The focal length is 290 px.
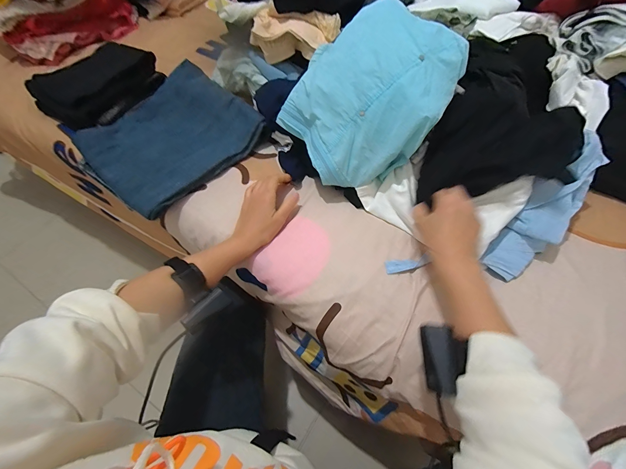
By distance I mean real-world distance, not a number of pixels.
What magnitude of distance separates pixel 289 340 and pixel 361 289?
0.225 meters

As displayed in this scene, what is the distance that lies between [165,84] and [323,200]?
455 mm

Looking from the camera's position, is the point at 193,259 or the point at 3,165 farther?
the point at 3,165

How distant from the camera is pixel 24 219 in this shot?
1236mm

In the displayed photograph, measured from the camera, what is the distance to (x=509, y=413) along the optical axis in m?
0.258

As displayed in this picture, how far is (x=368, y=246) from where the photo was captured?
0.478 m

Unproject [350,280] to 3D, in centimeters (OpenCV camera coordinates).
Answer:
(5.9, 7.0, 45.2)

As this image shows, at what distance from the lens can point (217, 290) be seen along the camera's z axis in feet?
1.405

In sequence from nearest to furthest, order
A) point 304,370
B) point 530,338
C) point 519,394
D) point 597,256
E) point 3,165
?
point 519,394 → point 530,338 → point 597,256 → point 304,370 → point 3,165

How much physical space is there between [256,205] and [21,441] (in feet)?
1.191

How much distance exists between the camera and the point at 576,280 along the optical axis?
0.422 metres

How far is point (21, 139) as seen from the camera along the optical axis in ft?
2.454

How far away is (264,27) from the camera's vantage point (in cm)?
60.2

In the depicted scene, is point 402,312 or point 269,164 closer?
point 402,312

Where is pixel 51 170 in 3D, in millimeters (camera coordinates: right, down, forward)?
(-724, -179, 810)

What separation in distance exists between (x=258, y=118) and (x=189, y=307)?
387 millimetres

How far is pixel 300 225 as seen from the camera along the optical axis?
1.654ft

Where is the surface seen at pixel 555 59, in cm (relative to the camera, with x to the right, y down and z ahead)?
(42.1, -30.4, 50.8)

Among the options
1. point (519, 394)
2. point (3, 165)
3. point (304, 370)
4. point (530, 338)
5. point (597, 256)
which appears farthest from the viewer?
point (3, 165)

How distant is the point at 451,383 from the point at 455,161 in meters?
0.295

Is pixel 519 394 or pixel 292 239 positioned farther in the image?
pixel 292 239

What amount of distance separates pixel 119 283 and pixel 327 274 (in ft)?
0.942

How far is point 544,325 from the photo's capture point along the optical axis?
39.1 cm
